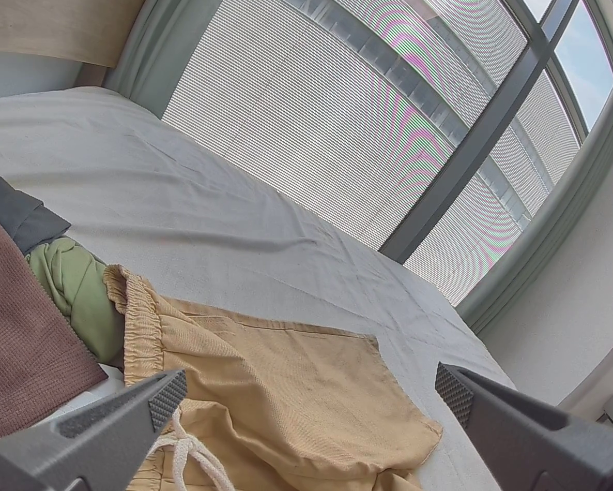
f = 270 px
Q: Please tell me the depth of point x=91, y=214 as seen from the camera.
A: 30.6 centimeters
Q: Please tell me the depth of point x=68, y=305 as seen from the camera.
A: 17.2 centimeters
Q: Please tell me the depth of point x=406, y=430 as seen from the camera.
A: 31.8 centimeters
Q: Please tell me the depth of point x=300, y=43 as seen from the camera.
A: 87.6 centimeters
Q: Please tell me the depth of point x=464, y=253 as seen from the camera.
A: 143.6 centimeters
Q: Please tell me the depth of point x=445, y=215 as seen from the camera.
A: 128.5 centimeters
